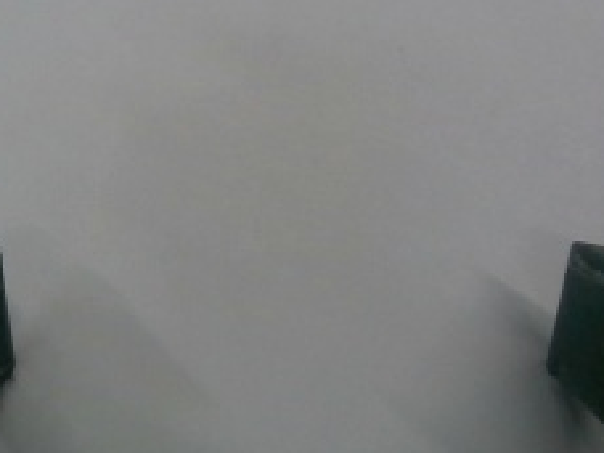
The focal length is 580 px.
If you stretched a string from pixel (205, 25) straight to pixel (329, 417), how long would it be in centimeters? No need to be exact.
10cm
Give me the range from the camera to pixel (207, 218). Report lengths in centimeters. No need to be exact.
12cm
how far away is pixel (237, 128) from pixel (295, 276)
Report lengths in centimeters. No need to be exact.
4cm
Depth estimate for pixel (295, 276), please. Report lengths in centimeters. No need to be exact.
12cm
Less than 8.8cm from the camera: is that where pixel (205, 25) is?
no
